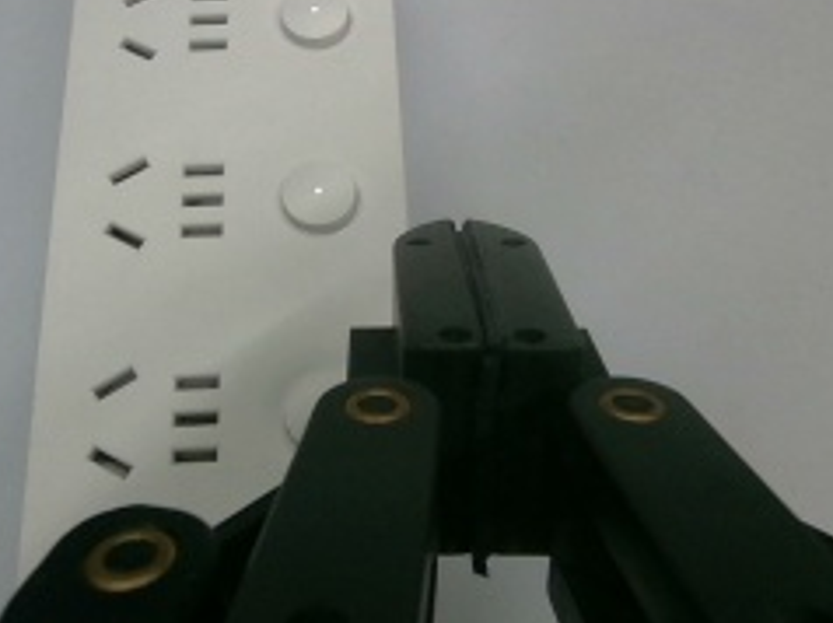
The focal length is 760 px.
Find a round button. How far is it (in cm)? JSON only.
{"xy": [316, 8], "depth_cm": 16.3}
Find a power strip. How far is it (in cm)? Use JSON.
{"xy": [229, 218], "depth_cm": 14.8}
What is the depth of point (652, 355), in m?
0.172
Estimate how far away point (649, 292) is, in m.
0.177
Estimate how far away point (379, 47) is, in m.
0.162
